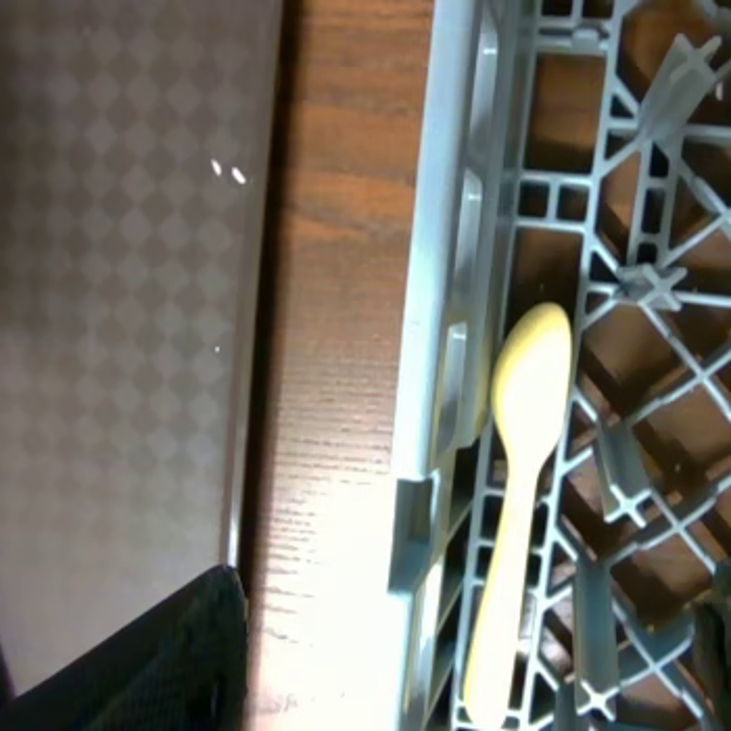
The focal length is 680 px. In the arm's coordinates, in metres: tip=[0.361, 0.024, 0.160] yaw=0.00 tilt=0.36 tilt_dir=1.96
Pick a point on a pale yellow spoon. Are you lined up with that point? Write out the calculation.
Pale yellow spoon: at (533, 368)
Where the gripper would land: (522, 442)
Error right in the image: about 0.004 m
Error up in the image: about 0.024 m
Image right, in the arm's axes = (cos(yaw), sin(yaw)) = (cos(0.00), sin(0.00)) = (1.000, 0.000)
Image up, in the arm's axes = (-sin(yaw), cos(yaw)) = (0.000, 1.000)
Move = error right * image right + error up * image up = 0.004 * (1.000, 0.000) + 0.024 * (0.000, 1.000) = (0.004, 0.024) m
Target = tip + move = (0.361, 0.024) + (0.004, 0.024) = (0.365, 0.048) m
Distance to move = sqrt(0.004^2 + 0.024^2) = 0.024 m
Lined up (within 0.02 m)? 0.024 >= 0.02, so no
